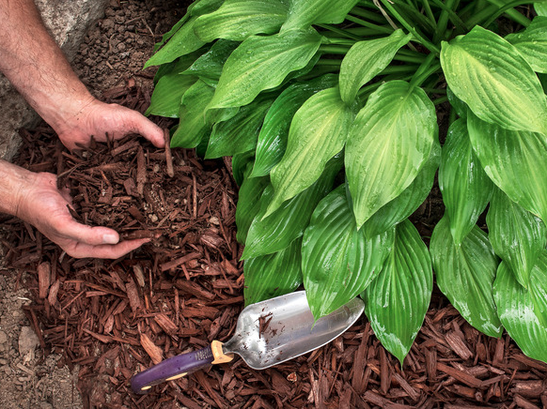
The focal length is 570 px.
Sanity check: how long is the garden trowel really in cm?
Answer:
32.5 centimetres
width of the garden trowel in cm?
Answer:
8.5 centimetres
Please tell me how long the trowel handle at (179, 367) is. Measure in cm.
Answer:
13.1 centimetres
